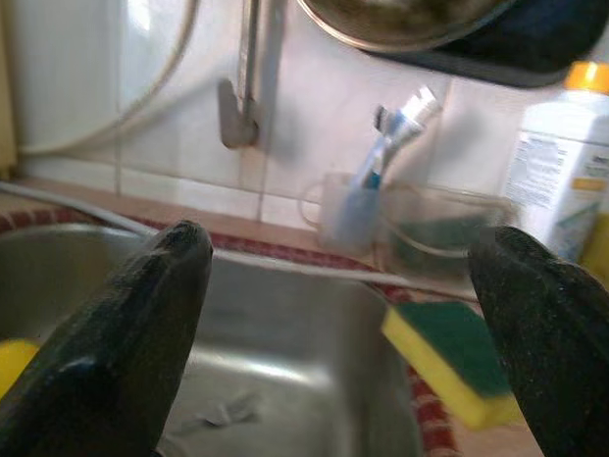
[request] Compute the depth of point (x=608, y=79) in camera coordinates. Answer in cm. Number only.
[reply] 34.3
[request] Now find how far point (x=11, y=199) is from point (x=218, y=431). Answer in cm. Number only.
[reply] 33.6
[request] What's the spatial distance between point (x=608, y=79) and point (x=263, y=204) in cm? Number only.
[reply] 36.8
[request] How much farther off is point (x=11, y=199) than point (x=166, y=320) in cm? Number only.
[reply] 36.2
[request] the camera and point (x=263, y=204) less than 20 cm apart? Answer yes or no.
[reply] No.
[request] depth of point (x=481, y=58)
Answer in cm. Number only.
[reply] 38.4
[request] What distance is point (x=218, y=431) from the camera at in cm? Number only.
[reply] 38.9
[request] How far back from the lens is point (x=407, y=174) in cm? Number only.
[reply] 46.3
